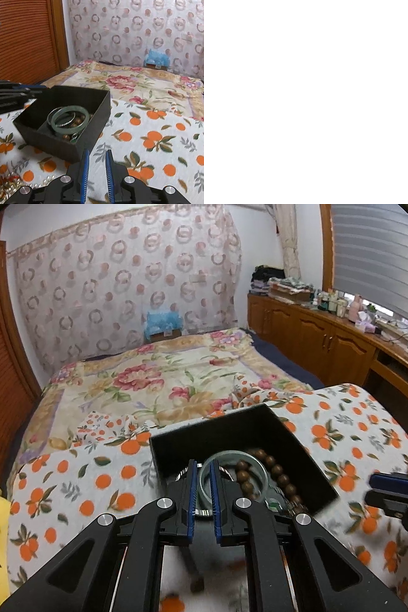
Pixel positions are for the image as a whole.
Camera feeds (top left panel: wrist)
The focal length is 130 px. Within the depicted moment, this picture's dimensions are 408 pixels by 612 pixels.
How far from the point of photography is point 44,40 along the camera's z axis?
43.03 inches

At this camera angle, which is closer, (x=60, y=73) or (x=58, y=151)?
(x=58, y=151)

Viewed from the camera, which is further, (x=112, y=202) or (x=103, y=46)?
(x=103, y=46)

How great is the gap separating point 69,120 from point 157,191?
216 mm

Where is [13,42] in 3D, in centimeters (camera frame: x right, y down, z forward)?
(-66.4, -48.9, 78.5)

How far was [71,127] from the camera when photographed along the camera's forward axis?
0.741 feet

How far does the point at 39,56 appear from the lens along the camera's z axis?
42.94 inches

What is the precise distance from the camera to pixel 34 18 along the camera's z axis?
900 millimetres

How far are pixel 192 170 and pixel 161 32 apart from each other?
1.976 meters

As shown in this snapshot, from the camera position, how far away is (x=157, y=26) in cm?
157.6

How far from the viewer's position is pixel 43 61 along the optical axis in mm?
1146

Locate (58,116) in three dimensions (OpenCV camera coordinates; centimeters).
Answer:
(-9.0, 2.9, 26.4)

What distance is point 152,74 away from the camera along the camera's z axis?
3.938 feet

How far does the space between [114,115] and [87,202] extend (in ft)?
0.573

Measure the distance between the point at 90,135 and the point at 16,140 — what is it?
167mm

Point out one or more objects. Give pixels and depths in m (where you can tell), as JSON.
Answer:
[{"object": "pale green bangle", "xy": [66, 129]}, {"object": "black box", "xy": [54, 144], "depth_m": 0.160}, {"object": "silver bangle", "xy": [53, 113]}]

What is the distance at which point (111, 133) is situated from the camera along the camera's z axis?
228 millimetres

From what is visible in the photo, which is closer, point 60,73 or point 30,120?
point 30,120
